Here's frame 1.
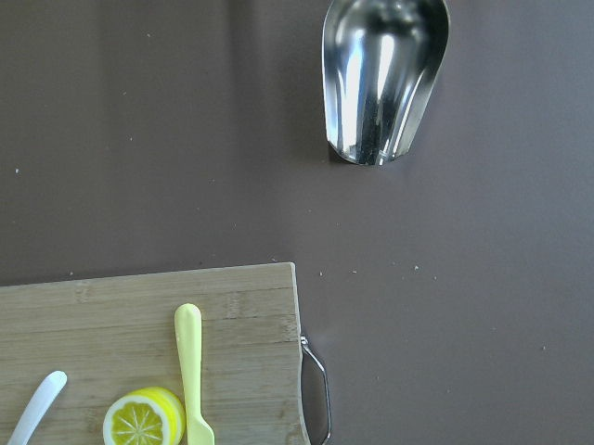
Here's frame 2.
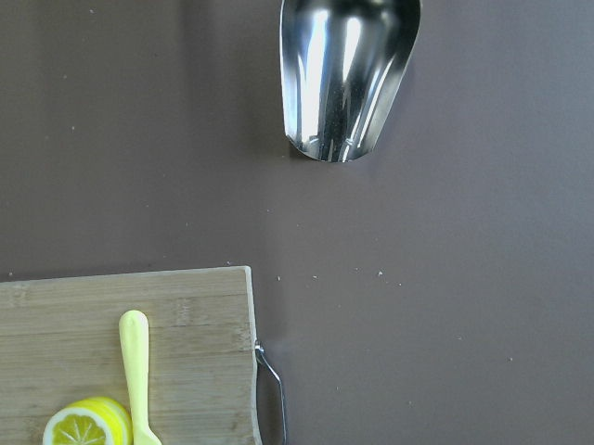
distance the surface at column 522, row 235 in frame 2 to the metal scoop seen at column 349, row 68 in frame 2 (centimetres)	18.4
